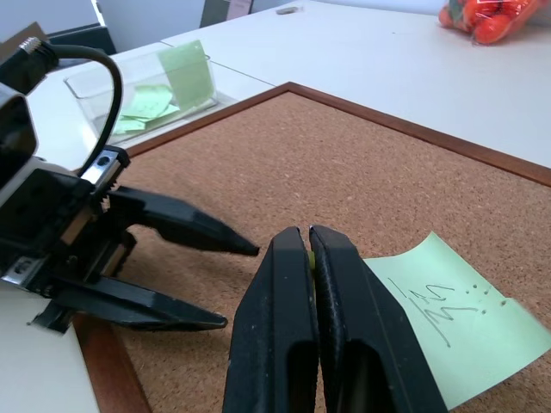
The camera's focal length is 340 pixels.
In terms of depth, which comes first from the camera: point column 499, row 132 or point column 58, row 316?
point column 58, row 316
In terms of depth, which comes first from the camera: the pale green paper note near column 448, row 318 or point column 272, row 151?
pale green paper note near column 448, row 318
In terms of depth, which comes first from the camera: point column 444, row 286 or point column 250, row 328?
point column 250, row 328
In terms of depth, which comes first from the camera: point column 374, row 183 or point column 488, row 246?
point column 488, row 246
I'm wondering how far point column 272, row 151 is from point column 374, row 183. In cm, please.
9.0
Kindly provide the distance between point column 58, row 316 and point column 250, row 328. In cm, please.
13.4
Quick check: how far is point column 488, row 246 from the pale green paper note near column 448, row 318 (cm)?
6.4
